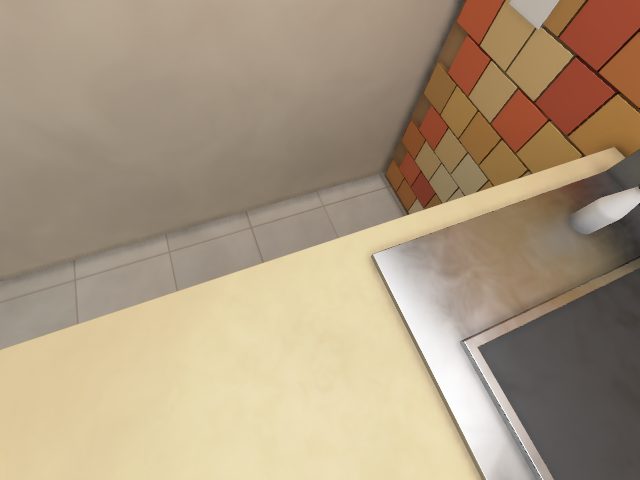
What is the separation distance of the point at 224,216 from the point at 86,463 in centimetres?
120.8

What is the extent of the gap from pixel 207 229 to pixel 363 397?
4.087 ft

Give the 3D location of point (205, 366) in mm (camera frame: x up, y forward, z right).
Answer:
(-171, 386, -155)

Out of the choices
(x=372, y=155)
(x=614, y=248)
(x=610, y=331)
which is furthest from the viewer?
(x=372, y=155)

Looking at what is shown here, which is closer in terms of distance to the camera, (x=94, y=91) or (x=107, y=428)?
(x=107, y=428)

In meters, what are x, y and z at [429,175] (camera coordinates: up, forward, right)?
(0.289, 1.275, 0.490)

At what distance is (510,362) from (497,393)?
0.052m

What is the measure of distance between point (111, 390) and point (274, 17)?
882 millimetres

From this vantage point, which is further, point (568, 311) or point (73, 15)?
point (73, 15)

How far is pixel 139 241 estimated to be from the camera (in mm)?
1371

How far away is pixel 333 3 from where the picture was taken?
776 mm

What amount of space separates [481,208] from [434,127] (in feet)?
2.465

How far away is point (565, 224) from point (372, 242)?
366 millimetres

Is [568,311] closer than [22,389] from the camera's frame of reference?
No

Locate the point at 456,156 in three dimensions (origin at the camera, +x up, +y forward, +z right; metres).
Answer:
(0.321, 1.095, 0.525)

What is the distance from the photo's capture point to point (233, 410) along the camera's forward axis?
1.205ft

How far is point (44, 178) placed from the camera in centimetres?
90.2

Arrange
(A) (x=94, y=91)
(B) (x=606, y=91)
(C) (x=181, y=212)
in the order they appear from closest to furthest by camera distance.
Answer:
(B) (x=606, y=91), (A) (x=94, y=91), (C) (x=181, y=212)

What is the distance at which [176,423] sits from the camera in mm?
356

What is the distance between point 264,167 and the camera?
49.15 inches

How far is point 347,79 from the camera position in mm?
1010

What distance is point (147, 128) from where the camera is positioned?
886 millimetres

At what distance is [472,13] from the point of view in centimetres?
86.4
